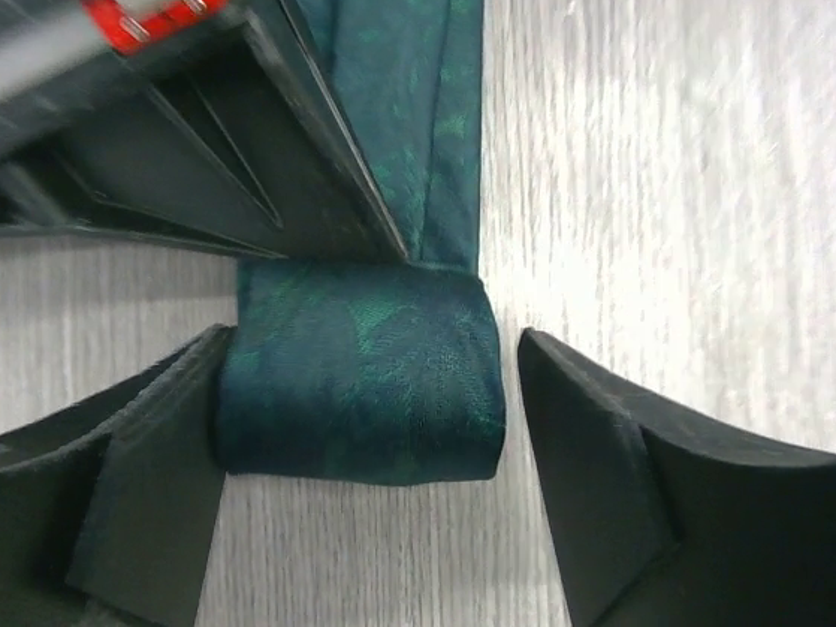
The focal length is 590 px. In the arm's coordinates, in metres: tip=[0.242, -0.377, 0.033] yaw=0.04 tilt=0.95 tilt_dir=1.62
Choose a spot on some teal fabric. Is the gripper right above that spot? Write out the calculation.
Teal fabric: at (361, 376)
Spot straight below the gripper: (381, 343)
Offset right in the picture ≈ -0.004 m
Offset up in the picture ≈ -0.006 m
Picture right, in the arm's axes = (cos(yaw), sin(yaw)) = (cos(0.04), sin(0.04)) = (0.999, 0.040)
Picture up, in the arm's axes = (-sin(yaw), cos(yaw)) = (-0.040, 0.999)
Move = offset right * picture right + offset up * picture up = -0.004 * (0.999, 0.040) + (-0.006) * (-0.040, 0.999) = (-0.004, -0.006) m
Target = tip + move = (0.242, -0.377) + (-0.004, -0.006) = (0.238, -0.383) m
Distance to move = sqrt((-0.004)^2 + (-0.006)^2) = 0.007 m
Lined up (within 0.02 m)? 0.007 < 0.02, so yes
